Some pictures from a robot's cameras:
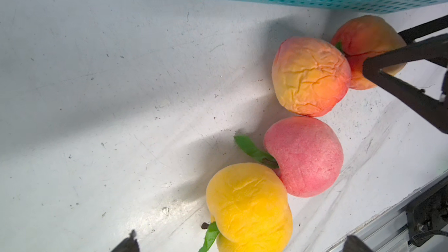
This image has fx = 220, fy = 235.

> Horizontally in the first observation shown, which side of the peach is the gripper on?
left
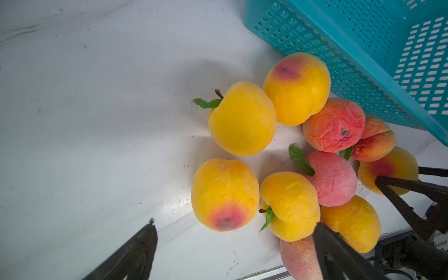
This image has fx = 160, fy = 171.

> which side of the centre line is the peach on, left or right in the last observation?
right
